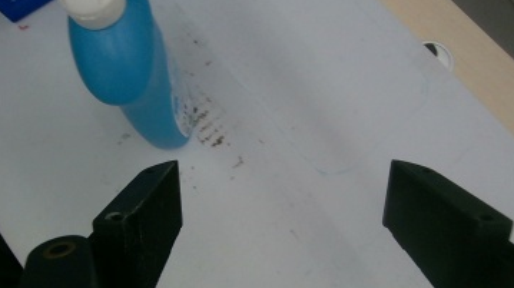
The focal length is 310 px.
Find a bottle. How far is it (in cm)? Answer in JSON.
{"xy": [116, 43], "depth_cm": 18.2}
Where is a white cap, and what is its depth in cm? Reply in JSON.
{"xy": [93, 7], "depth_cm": 16.5}
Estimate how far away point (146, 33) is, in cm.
19.1
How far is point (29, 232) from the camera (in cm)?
32.4
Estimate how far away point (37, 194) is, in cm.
33.1
